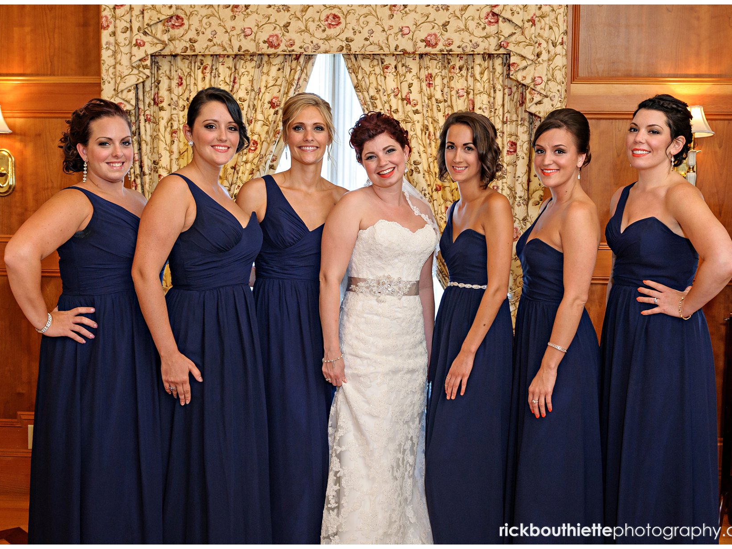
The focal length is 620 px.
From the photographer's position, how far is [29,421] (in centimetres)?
392

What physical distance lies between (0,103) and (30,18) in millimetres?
561

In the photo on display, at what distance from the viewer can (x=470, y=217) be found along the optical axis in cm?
255

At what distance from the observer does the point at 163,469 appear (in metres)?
2.41

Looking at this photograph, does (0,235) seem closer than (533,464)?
No

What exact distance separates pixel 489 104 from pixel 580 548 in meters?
2.45

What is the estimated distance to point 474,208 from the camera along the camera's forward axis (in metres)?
2.55

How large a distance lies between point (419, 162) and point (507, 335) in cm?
155

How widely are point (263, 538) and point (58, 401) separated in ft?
3.09

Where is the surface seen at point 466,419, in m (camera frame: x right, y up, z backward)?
(0.40, -0.58, -2.47)

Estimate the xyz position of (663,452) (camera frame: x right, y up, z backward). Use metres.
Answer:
(1.10, -0.66, -2.29)

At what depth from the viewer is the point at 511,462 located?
249 cm

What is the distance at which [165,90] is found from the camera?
149 inches

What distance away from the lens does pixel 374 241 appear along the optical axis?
248 centimetres

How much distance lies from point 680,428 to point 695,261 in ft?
2.08

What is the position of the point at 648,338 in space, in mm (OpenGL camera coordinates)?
(1066, -241, -2332)

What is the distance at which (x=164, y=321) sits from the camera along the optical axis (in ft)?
7.50

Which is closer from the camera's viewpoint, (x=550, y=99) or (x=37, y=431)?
(x=37, y=431)

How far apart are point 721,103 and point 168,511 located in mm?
3610

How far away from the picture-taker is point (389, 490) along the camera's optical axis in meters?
2.51

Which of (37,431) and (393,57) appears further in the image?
(393,57)
